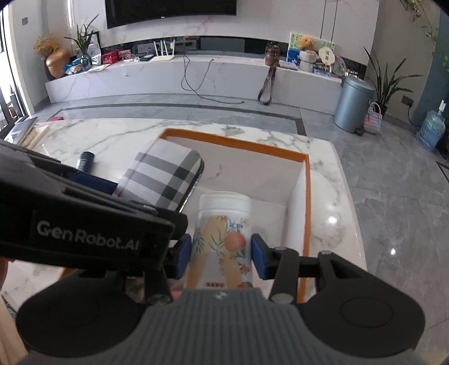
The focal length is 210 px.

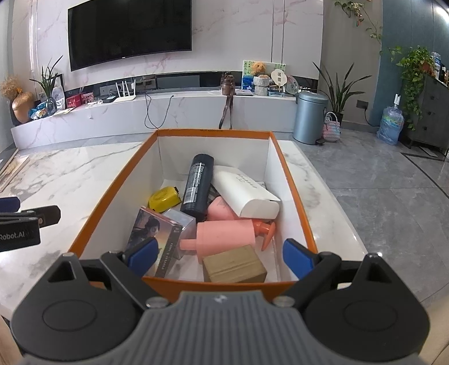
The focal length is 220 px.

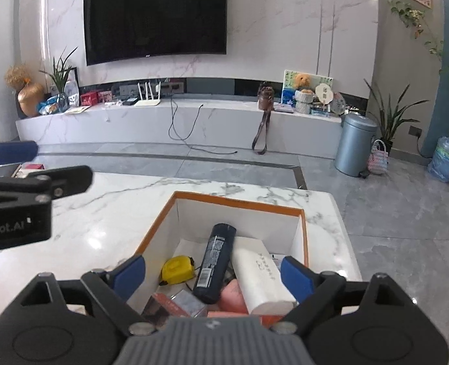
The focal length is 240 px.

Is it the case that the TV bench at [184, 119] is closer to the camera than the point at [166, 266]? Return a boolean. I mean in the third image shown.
false

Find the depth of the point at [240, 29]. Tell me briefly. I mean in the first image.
133.5 cm, roughly.

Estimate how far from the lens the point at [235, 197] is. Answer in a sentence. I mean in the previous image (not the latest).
The point at [235, 197] sits about 28.6 cm away.

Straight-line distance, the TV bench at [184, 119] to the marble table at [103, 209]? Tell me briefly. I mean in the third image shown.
roughly 129.7 cm

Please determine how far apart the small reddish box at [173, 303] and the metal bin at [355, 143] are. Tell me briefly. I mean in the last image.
About 153.6 cm, straight-line.

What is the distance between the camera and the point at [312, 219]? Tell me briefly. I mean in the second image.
35.0 cm from the camera.

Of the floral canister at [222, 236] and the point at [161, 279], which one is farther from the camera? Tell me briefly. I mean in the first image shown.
Looks like the floral canister at [222, 236].

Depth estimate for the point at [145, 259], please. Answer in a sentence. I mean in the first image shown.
It's about 6.6 cm away.

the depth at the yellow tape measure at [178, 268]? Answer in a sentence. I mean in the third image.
Its depth is about 35.5 cm.

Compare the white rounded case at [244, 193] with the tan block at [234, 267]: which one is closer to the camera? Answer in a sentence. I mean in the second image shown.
The tan block is in front.

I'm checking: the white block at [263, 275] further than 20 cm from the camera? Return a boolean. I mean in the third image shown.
true

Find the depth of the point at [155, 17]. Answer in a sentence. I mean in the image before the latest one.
I'd say 130.9 cm.

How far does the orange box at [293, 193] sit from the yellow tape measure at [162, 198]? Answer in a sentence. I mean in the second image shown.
That's roughly 20.6 cm.

